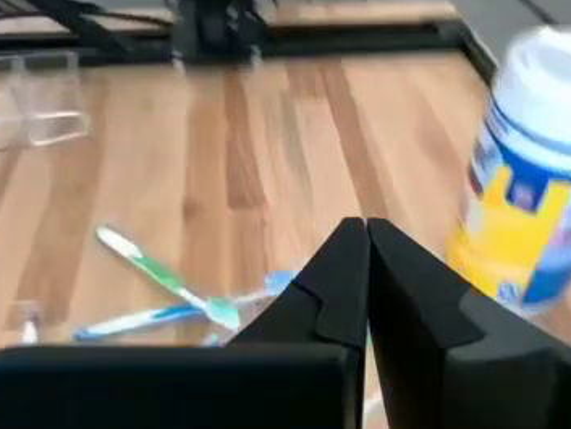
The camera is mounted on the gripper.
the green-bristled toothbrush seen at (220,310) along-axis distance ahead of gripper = 26 cm.
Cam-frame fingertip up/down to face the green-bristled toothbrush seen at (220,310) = Down.
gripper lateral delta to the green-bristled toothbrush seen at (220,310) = 9 cm left.
